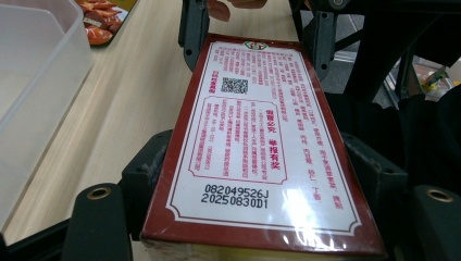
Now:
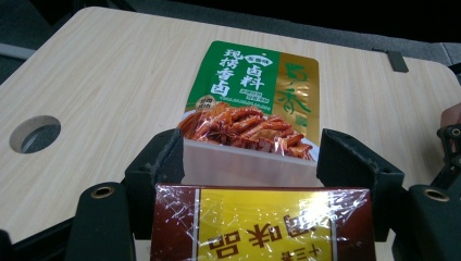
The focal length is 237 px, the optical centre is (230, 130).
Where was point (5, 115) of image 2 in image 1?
out of view
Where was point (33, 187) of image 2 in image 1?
out of view
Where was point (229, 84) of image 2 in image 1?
out of view
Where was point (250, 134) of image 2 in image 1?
out of view
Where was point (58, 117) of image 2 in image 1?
out of view
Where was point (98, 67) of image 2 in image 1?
out of view
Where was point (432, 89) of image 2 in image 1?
out of view
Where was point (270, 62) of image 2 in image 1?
out of view
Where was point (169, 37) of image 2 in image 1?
out of view
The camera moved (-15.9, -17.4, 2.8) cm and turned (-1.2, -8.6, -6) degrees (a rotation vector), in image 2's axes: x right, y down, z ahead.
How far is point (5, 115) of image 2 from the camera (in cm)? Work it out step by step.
In image 1: out of view, so can't triangulate
Depth by eye ≈ 26.6 cm
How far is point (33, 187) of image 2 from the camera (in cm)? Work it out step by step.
In image 1: out of view, so can't triangulate
Depth by eye ≈ 22.3 cm
